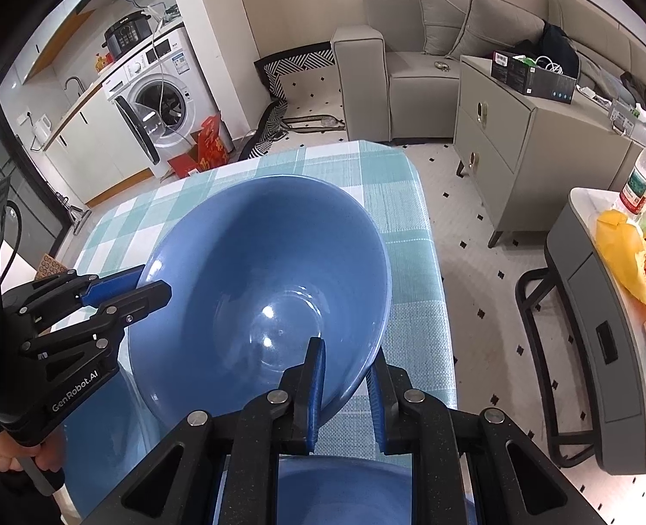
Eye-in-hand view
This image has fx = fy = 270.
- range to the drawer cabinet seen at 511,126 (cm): 41.2
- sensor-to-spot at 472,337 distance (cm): 58.0
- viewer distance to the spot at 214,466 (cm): 5.7
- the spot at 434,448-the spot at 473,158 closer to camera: spot at 434,448
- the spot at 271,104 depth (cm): 151.7
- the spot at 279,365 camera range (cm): 17.8
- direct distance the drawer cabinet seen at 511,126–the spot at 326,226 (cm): 54.9
